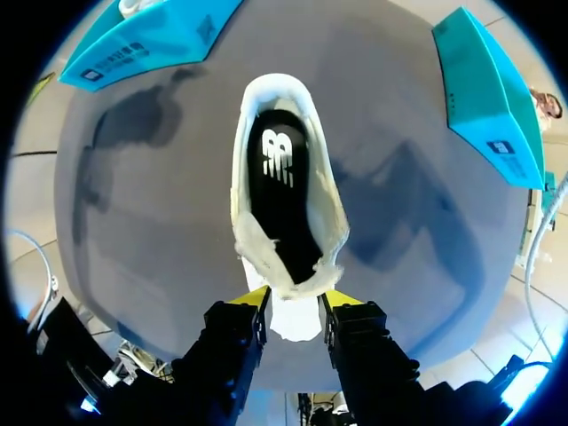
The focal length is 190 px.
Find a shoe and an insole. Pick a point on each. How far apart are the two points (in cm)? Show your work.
Shoe: at (271, 197), depth ≈ 18.7 cm
Insole: at (277, 153), depth ≈ 17.6 cm
Offset across the image ≈ 4.4 cm
Depth offset = 18.7 - 17.6 = 1.1 cm
Distance = √(offset across the image² + depth offset²) = √(4.4² + 1.1²) = 4.5 cm
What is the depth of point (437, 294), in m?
0.278
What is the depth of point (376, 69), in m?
0.196
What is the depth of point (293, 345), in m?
0.273
